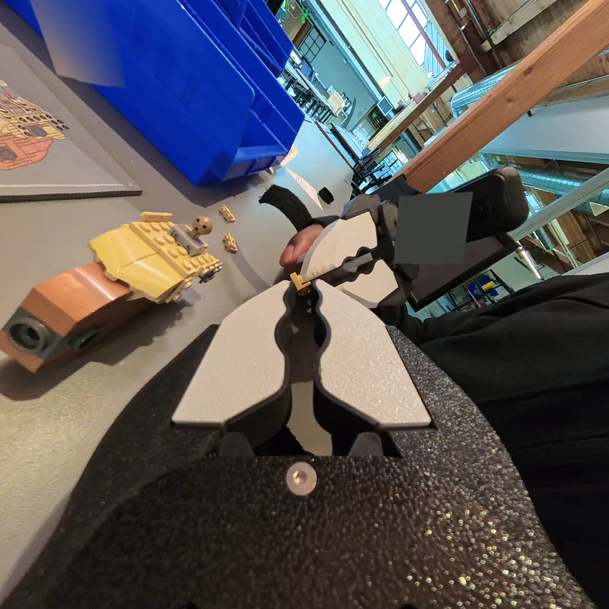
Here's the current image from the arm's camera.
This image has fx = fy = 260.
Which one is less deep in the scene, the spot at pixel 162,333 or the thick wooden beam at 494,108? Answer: The spot at pixel 162,333.
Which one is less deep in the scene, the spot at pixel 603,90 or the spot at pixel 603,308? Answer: The spot at pixel 603,308.
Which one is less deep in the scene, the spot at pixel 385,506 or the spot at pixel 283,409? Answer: The spot at pixel 385,506.
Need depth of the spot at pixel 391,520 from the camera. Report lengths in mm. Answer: 44 millimeters.
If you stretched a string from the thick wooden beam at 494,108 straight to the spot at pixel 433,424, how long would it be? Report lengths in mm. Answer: 1762 millimeters.
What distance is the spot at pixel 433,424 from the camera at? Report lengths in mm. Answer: 63 millimeters.
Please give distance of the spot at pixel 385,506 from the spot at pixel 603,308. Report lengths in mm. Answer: 328 millimeters.
